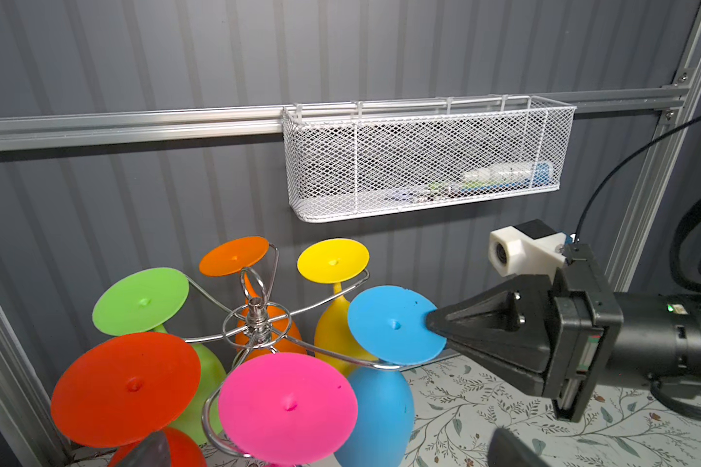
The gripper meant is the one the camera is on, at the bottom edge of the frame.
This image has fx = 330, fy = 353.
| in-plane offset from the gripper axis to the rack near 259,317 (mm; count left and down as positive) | (53, 73) |
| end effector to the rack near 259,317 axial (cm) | 16.3 |
